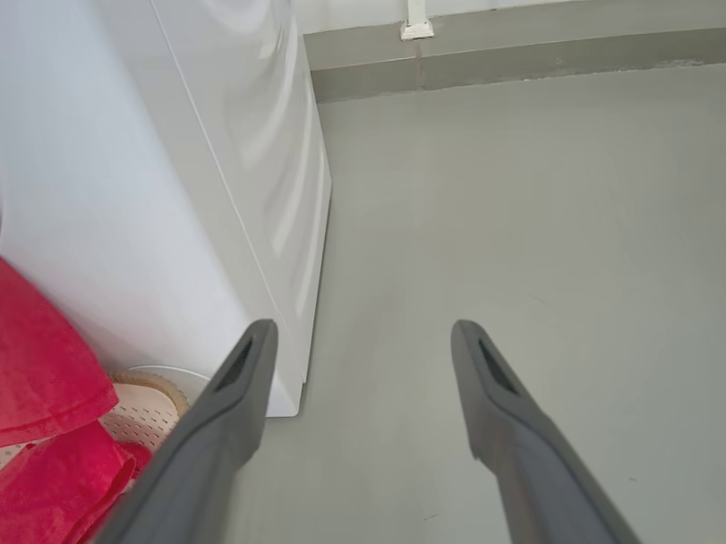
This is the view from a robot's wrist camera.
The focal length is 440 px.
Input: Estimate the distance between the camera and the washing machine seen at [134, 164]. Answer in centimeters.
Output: 24.0
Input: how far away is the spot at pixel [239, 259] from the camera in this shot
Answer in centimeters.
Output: 32.7
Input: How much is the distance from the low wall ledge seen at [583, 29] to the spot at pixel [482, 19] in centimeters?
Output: 24.1
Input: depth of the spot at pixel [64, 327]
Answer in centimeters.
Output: 32.2
